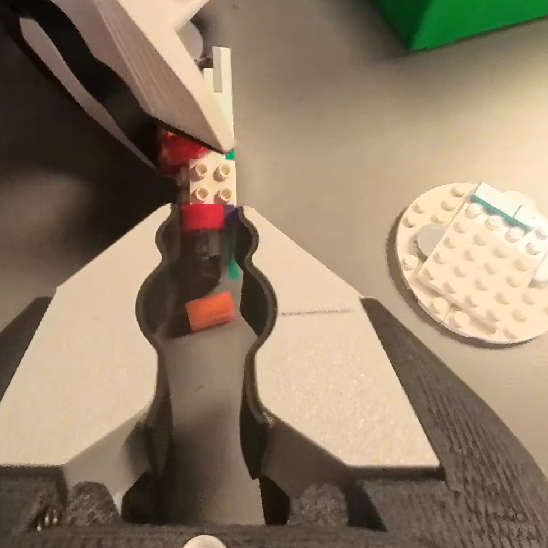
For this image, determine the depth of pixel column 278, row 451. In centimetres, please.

7.2 cm

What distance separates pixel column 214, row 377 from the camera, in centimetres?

15.4 cm

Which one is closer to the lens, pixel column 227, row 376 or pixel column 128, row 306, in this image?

Pixel column 128, row 306

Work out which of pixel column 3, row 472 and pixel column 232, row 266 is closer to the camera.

Pixel column 3, row 472

